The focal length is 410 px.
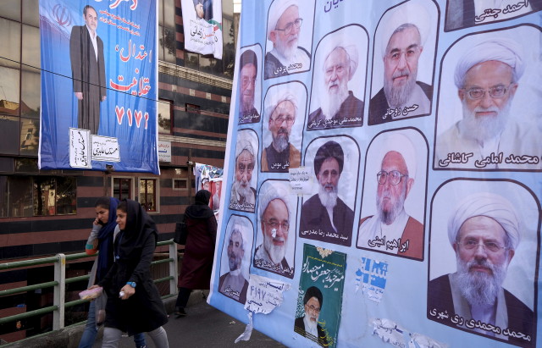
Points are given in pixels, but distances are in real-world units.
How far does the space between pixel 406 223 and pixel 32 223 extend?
13.5m

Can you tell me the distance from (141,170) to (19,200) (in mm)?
4124

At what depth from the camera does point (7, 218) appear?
12.2 metres

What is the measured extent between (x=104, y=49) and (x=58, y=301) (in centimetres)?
853

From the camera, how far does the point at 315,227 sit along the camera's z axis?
257 centimetres

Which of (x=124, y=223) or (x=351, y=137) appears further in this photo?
(x=124, y=223)

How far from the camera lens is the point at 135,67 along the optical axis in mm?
11945

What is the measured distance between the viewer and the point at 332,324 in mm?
2355

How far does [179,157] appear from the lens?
690 inches

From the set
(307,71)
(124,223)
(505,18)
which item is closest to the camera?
(505,18)

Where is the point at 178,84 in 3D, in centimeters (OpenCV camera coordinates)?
(-401, -388, 1756)

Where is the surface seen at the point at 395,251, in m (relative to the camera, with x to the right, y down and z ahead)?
(0.63, 0.40, 2.08)

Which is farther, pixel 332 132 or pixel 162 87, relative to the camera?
pixel 162 87

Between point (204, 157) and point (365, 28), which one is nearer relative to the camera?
point (365, 28)

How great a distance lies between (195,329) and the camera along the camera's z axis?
4953mm

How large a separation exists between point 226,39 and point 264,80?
17534 millimetres

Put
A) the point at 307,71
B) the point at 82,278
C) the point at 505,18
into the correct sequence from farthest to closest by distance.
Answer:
1. the point at 82,278
2. the point at 307,71
3. the point at 505,18

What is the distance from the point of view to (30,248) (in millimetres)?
12648

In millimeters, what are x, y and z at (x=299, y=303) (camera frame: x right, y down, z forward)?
(182, 832, 2609)

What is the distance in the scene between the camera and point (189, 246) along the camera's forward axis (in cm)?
537

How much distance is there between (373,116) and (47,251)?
44.5ft

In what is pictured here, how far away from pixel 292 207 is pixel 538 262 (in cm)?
148

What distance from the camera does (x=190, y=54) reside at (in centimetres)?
1802
